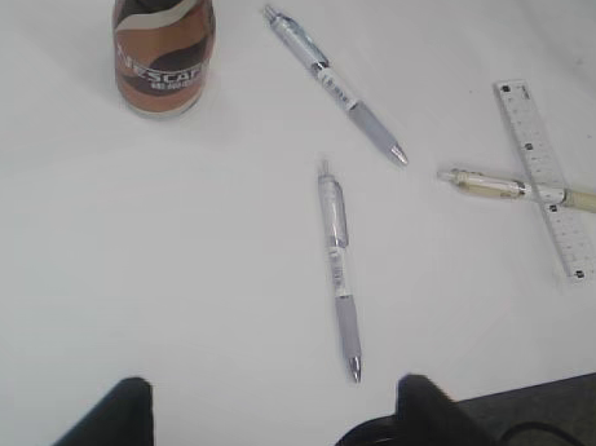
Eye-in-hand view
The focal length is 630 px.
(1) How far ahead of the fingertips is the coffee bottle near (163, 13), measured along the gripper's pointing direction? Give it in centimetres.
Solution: Around 23.6 cm
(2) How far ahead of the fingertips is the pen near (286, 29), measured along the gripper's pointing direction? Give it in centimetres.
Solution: Around 37.3 cm
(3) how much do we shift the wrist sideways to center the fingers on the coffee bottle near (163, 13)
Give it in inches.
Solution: Left by 2.1 in
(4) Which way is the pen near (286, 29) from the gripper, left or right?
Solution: Right
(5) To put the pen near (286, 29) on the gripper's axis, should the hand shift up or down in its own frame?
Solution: Up
